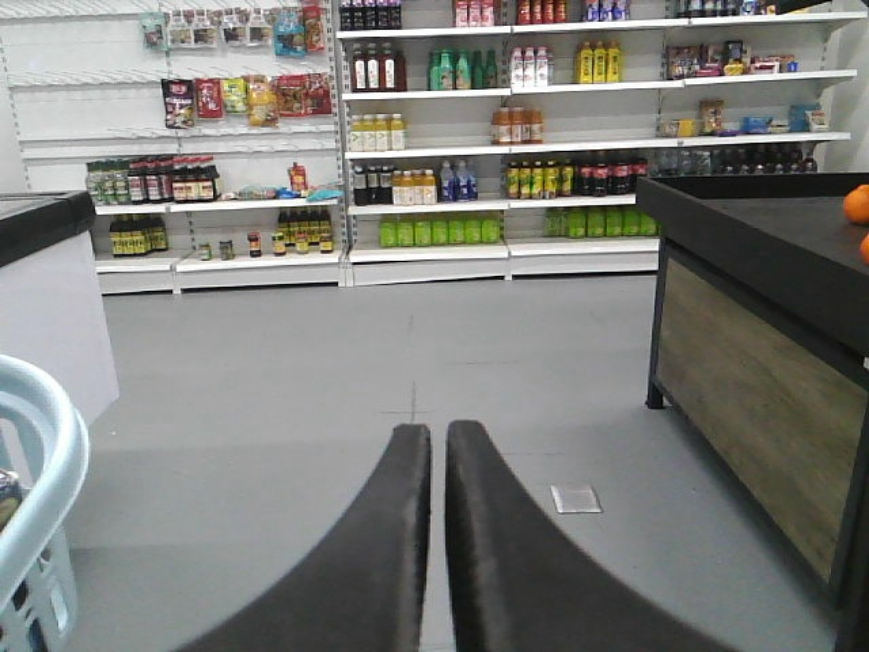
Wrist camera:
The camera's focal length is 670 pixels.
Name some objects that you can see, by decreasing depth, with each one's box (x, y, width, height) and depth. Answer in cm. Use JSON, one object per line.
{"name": "white shelf", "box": [349, 243, 159, 21], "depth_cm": 374.6}
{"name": "snack bag", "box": [221, 77, 27, 37], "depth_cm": 372.6}
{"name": "snack bag", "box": [162, 79, 32, 50], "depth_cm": 371.3}
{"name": "white shelf", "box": [508, 236, 151, 40], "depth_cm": 367.6}
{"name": "white shelf", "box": [348, 200, 161, 16], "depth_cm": 366.9}
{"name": "white shelf", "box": [682, 69, 175, 18], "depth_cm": 362.4}
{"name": "yellow bottle", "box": [576, 41, 17, 43], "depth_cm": 356.1}
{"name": "yellow bottle", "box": [606, 41, 16, 42], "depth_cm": 356.1}
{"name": "yellow bottle", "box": [593, 41, 14, 42], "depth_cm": 354.6}
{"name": "orange fruit", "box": [843, 185, 26, 40], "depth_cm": 159.0}

